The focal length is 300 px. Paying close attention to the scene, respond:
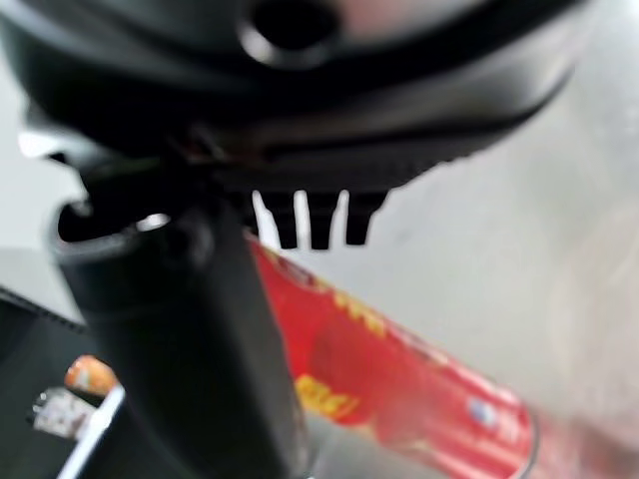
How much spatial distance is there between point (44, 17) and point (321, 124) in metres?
0.041

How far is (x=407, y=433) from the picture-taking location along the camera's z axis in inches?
5.57

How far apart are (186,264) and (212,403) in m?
0.032

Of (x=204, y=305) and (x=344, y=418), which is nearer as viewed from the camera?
(x=204, y=305)

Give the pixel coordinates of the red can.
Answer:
(399, 369)

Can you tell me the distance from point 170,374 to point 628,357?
0.784ft

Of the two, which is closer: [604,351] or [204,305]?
[204,305]

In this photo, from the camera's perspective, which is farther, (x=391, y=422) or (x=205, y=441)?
(x=391, y=422)

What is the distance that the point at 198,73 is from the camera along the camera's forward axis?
0.044 metres

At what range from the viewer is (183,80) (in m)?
0.045

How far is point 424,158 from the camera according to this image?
62 millimetres

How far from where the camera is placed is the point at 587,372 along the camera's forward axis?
0.182 metres

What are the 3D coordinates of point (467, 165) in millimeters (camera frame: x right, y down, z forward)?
(199, -113, 401)

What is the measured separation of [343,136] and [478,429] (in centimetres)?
16.3

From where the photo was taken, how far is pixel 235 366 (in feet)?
0.218

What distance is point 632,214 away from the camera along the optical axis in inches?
7.65

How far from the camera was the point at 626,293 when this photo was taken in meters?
0.181

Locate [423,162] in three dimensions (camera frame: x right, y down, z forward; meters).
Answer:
(0.022, -0.019, 0.064)
